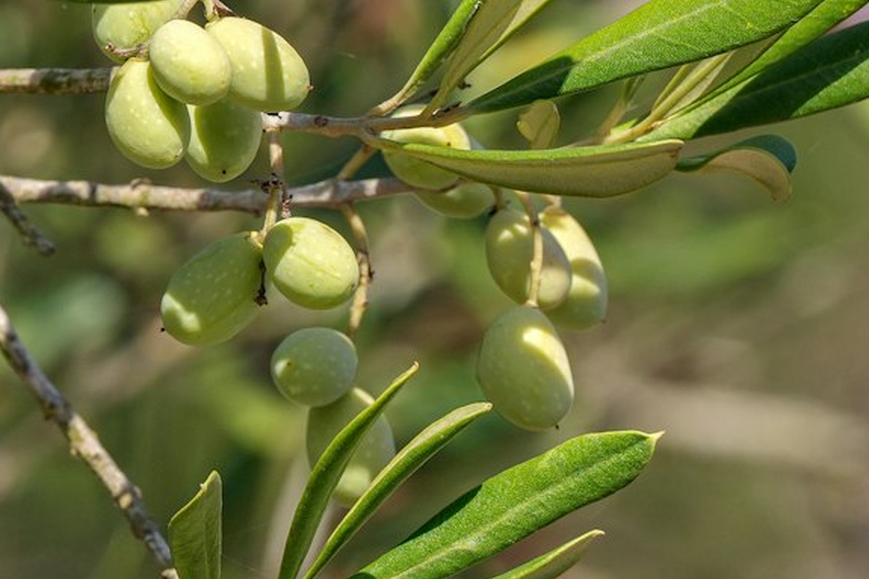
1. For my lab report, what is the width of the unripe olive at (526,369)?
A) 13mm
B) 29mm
A
